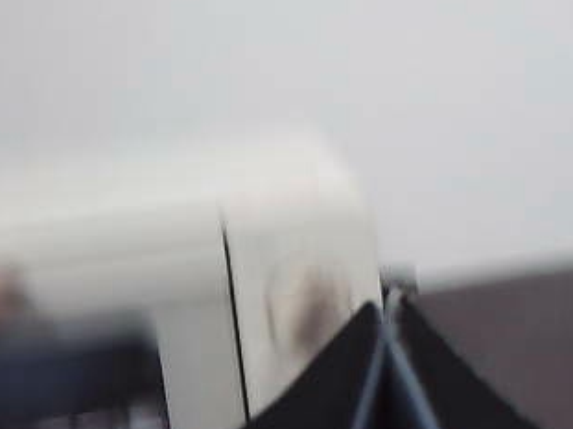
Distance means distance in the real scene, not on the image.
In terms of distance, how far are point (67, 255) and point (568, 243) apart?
605 millimetres

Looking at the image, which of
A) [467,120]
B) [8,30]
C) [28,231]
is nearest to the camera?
[28,231]

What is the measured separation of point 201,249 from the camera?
0.36 meters

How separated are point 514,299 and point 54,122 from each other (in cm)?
43.4

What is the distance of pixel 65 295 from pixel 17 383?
46 millimetres

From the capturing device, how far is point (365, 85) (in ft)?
2.49

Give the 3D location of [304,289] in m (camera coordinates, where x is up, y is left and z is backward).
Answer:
(-0.033, -0.008, -0.367)

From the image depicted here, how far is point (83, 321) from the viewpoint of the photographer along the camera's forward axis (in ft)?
1.20

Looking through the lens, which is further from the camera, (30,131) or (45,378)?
(30,131)

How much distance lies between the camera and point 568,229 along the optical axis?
825 mm

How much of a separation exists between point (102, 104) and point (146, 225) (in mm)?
407

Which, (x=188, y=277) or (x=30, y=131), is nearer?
(x=188, y=277)

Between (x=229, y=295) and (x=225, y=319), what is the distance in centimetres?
1.1

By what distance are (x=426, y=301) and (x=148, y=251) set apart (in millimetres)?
450

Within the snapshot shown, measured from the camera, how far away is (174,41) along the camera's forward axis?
2.394 ft

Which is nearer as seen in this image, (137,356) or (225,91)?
(137,356)

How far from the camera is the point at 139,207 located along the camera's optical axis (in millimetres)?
381

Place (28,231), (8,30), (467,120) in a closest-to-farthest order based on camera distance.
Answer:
(28,231) < (8,30) < (467,120)

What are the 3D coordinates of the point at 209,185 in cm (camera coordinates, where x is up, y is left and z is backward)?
(1.5, 3.8, -41.6)

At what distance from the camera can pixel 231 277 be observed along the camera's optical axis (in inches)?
14.41

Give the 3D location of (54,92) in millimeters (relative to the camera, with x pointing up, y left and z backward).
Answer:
(104, 195, -732)

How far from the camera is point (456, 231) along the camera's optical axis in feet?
2.66

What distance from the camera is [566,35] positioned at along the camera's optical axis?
2.512 feet
